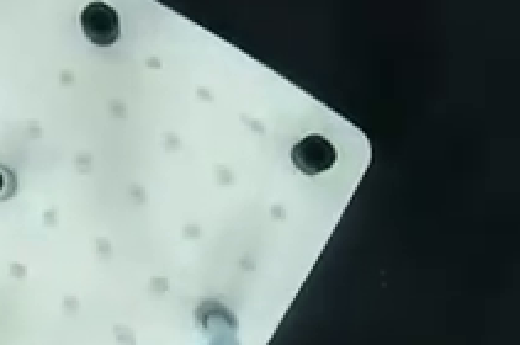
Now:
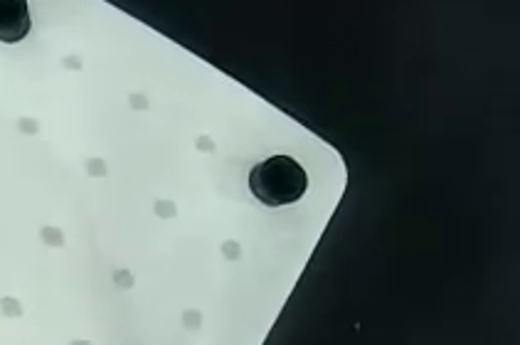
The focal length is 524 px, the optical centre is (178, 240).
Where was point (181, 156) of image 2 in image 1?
[238, 136]
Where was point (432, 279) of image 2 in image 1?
[447, 241]
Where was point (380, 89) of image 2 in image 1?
[402, 82]
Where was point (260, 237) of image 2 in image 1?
[300, 200]
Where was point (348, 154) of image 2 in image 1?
[373, 134]
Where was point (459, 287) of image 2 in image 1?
[471, 249]
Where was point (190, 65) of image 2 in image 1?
[245, 64]
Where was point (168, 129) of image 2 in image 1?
[228, 114]
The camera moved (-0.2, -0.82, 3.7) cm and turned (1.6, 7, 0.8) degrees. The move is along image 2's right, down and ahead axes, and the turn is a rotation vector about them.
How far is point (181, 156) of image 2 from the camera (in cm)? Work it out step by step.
Match in image 1: (238, 136)
Lens distortion: small
With the camera's turn undone = (238, 136) rotated by (-1.6, -7, -0.8) degrees = (172, 151)
Shift in x = 172 - 181 = -9 px, too small to triangulate
Estimated depth ~ 13.0 cm
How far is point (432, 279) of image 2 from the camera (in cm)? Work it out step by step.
Match in image 1: (447, 241)
Lens distortion: too large to triangulate
Estimated depth ~ 15.1 cm
